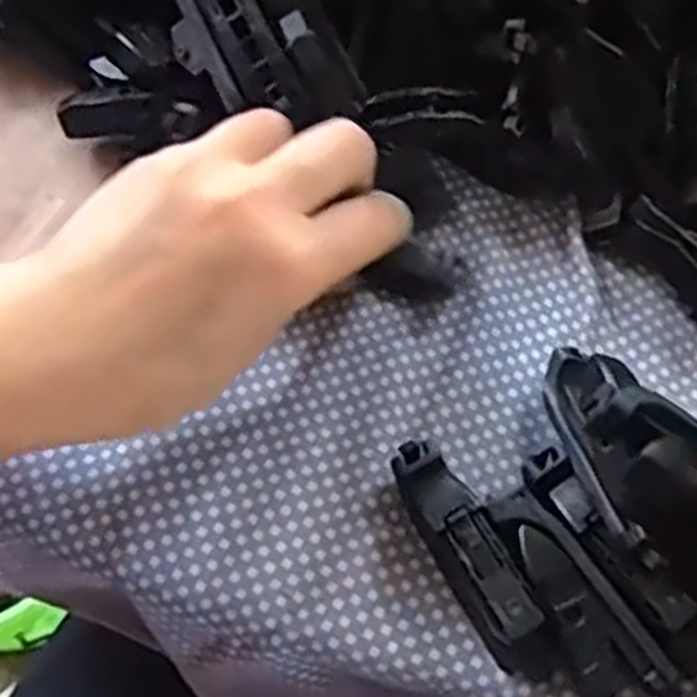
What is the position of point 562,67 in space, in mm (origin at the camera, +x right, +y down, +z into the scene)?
(75, -98, 322)

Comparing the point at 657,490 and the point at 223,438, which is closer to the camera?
the point at 657,490

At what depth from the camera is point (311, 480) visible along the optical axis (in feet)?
0.995

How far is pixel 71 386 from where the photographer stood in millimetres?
256

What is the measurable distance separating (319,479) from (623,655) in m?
0.104

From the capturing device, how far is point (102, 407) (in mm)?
262

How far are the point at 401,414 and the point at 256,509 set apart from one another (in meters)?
0.054

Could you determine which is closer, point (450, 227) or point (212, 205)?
point (212, 205)

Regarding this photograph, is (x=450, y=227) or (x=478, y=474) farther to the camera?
(x=450, y=227)

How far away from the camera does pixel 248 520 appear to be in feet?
0.981

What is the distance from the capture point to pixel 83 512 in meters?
0.303

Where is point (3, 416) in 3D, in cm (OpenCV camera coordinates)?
(-8.9, 1.7, 25.9)

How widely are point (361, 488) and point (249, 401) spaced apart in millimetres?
47

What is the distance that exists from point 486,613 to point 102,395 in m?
0.120

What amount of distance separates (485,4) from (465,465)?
16.0cm

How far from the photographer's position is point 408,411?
0.310 m

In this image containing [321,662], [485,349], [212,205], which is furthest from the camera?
[485,349]

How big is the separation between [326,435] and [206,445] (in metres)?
0.037

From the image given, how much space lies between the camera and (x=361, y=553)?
0.293 m

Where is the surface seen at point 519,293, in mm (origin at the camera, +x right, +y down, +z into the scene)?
(59, -19, 327)

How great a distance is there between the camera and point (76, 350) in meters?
0.252

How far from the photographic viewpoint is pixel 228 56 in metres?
0.322

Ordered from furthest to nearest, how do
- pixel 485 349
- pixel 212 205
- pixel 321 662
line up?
pixel 485 349 → pixel 321 662 → pixel 212 205
